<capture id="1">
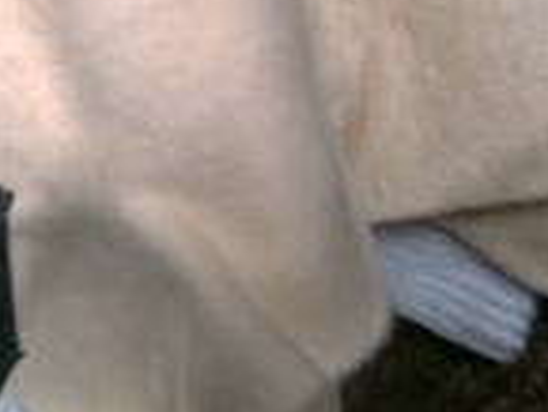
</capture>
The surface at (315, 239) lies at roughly 11.8 cm from the camera.
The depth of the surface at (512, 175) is 15.5 cm.
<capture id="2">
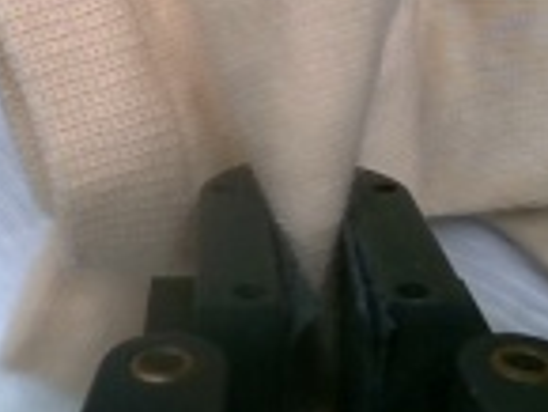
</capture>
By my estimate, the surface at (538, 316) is 15.8 cm from the camera.
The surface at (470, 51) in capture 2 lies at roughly 14.5 cm from the camera.
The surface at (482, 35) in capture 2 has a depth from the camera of 14.5 cm.
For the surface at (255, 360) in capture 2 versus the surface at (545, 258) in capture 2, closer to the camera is the surface at (255, 360) in capture 2.
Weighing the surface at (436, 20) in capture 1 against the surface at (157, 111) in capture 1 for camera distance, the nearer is the surface at (157, 111) in capture 1.
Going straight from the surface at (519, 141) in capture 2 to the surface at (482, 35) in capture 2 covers 2.0 cm.
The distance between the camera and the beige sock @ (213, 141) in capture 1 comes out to 11.1 cm.
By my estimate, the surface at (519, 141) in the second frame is 14.4 cm from the camera.
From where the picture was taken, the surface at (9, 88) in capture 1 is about 11.5 cm away.
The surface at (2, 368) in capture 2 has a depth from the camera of 11.4 cm.
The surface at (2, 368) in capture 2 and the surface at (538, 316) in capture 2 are 9.9 cm apart.
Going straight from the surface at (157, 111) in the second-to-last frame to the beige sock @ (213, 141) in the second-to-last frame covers 0.9 cm.
